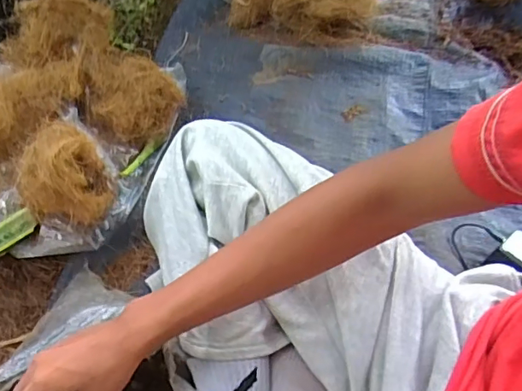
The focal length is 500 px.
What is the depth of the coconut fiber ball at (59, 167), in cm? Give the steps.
Endpoints: (65, 120), (65, 223)
Real size ~ 13.0 cm
Apparent size = 223 - 120 = 103 px
Depth = focal length * real size / apparent size = 500 * 13.0 / 103 = 63.1 cm
